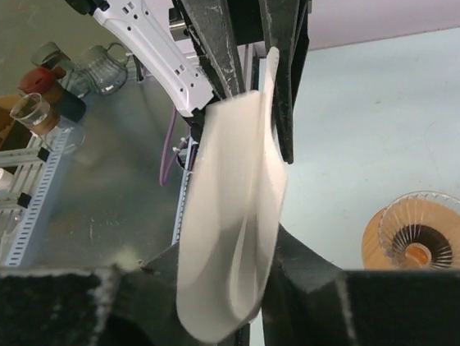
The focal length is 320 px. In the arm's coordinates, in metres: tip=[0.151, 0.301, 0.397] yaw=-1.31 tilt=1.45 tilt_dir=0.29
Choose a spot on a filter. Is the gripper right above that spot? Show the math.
Filter: at (429, 230)
Where the gripper would land: (304, 322)
Offset right in the picture: about 0.156 m
Offset up in the picture: about 0.069 m
Picture right, in the arm's axes = (cos(yaw), sin(yaw)) = (cos(-1.31), sin(-1.31)) = (0.258, -0.966)
Picture up, in the arm's axes = (-sin(yaw), cos(yaw)) = (0.966, 0.258)
Move = offset right * picture right + offset up * picture up = 0.156 * (0.258, -0.966) + 0.069 * (0.966, 0.258) = (0.107, -0.133) m
New position = tip + move = (0.151, 0.301) + (0.107, -0.133) = (0.258, 0.168) m
Length of the move = sqrt(0.107^2 + (-0.133)^2) = 0.171 m
Lined up (within 0.02 m)? 0.171 >= 0.02, so no
